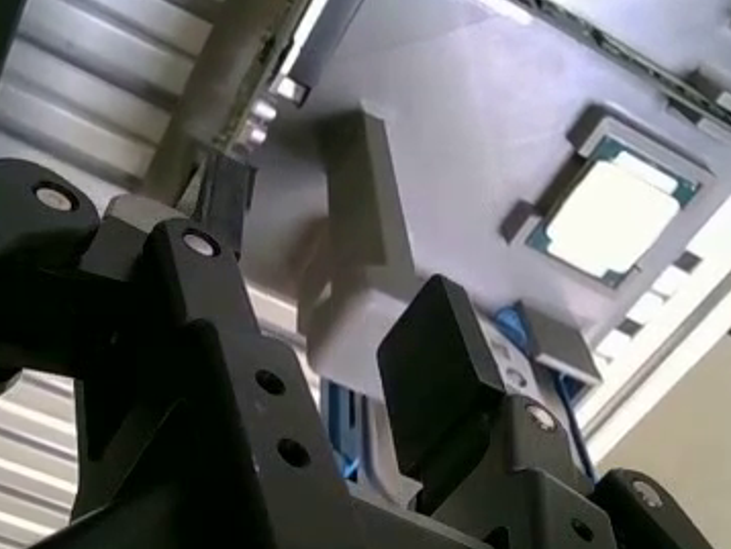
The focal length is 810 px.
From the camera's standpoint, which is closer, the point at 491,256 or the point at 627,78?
the point at 627,78

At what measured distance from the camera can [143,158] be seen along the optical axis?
0.323m

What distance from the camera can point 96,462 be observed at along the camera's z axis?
9.9cm

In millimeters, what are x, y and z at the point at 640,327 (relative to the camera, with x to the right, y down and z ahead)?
(126, 25, 384)

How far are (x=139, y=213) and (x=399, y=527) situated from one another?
2.50 inches

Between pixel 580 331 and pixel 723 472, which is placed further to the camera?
pixel 723 472

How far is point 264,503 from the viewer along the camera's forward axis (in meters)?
0.069

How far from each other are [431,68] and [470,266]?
0.089 metres

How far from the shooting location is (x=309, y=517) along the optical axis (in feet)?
0.231

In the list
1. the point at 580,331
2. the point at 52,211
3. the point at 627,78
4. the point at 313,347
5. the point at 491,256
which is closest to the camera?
the point at 52,211

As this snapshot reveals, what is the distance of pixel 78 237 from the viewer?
103 millimetres

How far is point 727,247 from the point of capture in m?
0.365

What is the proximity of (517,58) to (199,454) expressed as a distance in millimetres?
257

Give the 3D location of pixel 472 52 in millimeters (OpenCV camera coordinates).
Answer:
(39, -83, 305)

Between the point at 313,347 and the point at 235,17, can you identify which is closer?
the point at 313,347

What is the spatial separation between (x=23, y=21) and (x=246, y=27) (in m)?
0.083

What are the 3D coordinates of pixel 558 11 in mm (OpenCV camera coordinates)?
(66, -91, 284)

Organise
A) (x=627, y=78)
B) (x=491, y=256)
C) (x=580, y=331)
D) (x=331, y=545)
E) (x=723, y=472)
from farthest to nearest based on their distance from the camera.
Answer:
(x=723, y=472) → (x=580, y=331) → (x=491, y=256) → (x=627, y=78) → (x=331, y=545)

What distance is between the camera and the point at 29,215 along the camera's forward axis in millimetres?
98

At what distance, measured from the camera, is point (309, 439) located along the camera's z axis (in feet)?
0.266

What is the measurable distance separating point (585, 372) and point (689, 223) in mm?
77

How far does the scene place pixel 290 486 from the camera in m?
0.073

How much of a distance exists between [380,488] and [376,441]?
0.017 metres
